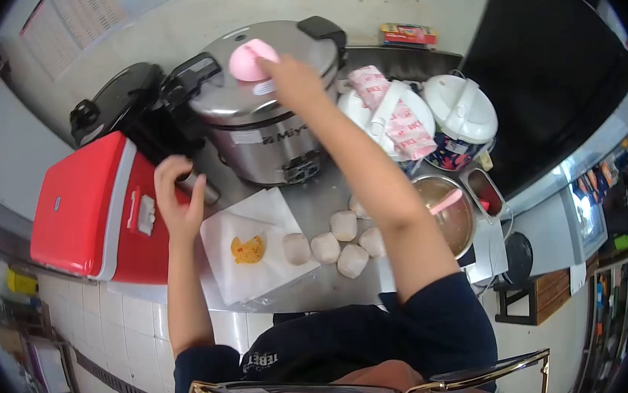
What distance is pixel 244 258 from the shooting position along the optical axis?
59.0cm

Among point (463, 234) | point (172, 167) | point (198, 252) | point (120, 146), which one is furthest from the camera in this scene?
point (198, 252)

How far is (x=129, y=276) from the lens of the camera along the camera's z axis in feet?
1.09

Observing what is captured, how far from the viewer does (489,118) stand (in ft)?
1.56

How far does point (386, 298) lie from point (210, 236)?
552 mm

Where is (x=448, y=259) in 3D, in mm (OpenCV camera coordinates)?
(159, 74, 232)

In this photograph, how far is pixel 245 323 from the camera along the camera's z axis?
4.089 feet

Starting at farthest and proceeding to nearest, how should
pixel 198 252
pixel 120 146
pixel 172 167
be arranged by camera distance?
pixel 198 252 → pixel 120 146 → pixel 172 167

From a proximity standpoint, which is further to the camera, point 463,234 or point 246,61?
point 463,234

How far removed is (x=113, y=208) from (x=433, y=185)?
0.77 metres

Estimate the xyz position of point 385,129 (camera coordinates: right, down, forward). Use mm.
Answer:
(153, -144, 465)

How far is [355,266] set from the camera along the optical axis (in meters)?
0.56

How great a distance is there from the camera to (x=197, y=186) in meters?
0.29

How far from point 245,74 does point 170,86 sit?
7.17 inches

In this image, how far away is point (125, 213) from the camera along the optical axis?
35.9cm

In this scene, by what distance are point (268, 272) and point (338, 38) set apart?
0.62 metres

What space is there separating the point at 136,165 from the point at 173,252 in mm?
267

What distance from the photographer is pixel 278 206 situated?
65.9cm

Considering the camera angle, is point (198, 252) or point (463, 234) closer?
point (463, 234)

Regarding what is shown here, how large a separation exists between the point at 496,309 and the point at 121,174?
1.98 m

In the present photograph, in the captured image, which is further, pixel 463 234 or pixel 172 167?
pixel 463 234

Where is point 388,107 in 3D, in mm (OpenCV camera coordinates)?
(168, -198, 473)

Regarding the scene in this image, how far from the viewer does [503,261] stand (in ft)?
1.77
